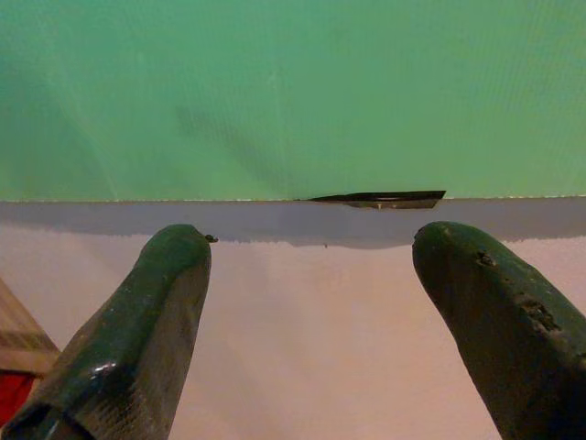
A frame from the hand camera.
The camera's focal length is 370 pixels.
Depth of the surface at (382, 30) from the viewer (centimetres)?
~19.1 cm
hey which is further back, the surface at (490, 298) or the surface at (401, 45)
the surface at (401, 45)
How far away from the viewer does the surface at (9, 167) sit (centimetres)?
~27.0 cm
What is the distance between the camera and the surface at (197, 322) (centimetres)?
~8.8 cm
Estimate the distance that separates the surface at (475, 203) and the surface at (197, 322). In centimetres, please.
~23.0 cm
